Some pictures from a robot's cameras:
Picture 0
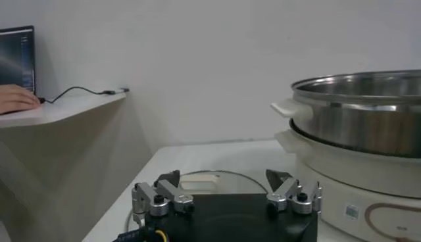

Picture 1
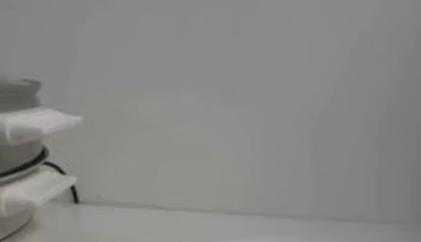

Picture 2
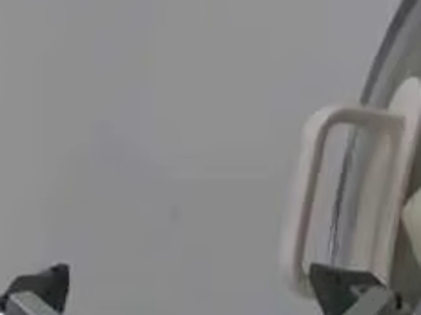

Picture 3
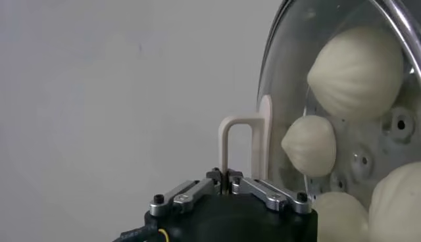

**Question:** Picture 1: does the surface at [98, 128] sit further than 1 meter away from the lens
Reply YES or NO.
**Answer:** NO

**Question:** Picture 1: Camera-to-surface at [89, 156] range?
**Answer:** Looks like 0.695 meters.

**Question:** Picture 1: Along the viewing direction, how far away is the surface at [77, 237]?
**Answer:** It's roughly 0.561 meters from the lens.

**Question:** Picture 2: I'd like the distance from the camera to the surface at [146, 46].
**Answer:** I'd say 0.584 meters.

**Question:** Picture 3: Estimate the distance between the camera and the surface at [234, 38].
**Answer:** Looks like 0.491 meters.

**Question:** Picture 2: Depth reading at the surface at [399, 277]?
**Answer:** Estimated at 0.378 meters.

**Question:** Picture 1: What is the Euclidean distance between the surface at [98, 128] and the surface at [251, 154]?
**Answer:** 0.258 meters or so.

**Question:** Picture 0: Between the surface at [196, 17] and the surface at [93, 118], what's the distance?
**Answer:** I get 0.494 meters.

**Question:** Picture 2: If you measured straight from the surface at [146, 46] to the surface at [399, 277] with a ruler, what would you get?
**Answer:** I get 0.328 meters.

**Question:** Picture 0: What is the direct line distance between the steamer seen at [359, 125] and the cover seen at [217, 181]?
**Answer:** Roughly 0.246 meters in a straight line.

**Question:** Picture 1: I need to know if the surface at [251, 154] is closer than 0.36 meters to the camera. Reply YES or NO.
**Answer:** NO

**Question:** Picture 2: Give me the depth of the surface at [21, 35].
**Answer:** The depth is 0.575 meters.

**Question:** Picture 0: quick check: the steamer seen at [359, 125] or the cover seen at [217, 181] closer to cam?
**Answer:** The steamer sits closer.

